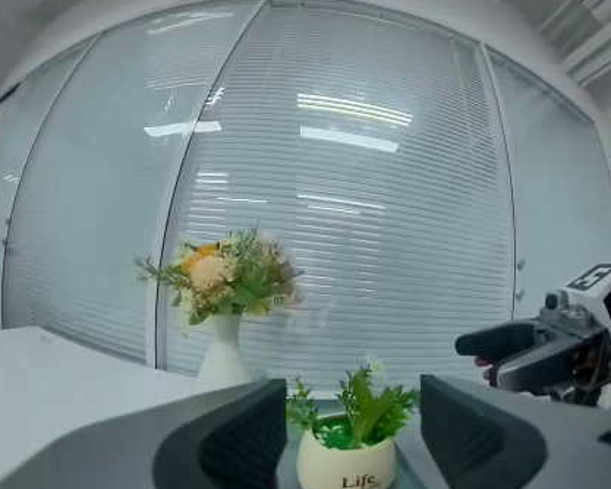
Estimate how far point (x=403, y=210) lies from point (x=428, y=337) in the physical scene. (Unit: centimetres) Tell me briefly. Taking depth into account, point (x=428, y=337) and point (x=403, y=210) are 34.7 cm apart.
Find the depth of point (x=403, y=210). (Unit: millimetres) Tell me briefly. The depth of point (x=403, y=210) is 541 mm.
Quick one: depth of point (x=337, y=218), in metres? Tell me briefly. The depth of point (x=337, y=218) is 0.547 m.
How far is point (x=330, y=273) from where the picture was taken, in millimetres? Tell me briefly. In this image, the depth of point (x=330, y=273) is roughly 526 mm.
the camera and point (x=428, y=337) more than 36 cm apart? Yes.
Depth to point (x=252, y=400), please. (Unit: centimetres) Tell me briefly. From the viewpoint of this photo, point (x=252, y=400) is 6.2 cm away.
